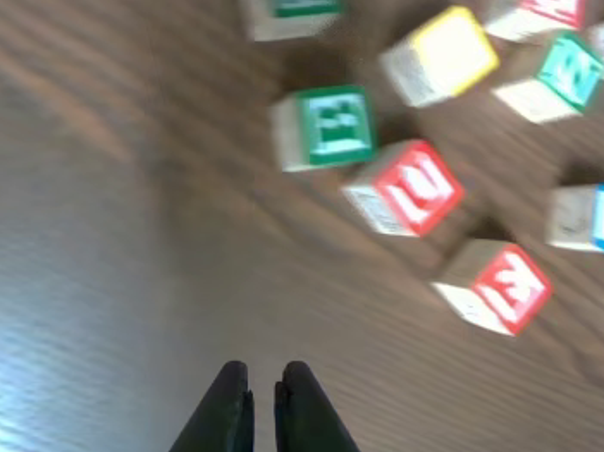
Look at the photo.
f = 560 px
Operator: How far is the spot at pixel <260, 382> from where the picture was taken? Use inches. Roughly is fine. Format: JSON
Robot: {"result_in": 10}
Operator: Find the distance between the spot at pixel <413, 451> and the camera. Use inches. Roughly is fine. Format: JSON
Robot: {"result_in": 11}
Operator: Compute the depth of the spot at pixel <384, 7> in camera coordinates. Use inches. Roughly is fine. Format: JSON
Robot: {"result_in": 10}
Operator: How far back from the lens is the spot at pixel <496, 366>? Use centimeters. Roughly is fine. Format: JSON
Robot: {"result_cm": 29}
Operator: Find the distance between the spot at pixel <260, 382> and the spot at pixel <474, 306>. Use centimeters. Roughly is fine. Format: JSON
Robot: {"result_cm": 10}
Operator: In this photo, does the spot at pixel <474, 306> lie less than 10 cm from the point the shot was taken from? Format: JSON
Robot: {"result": false}
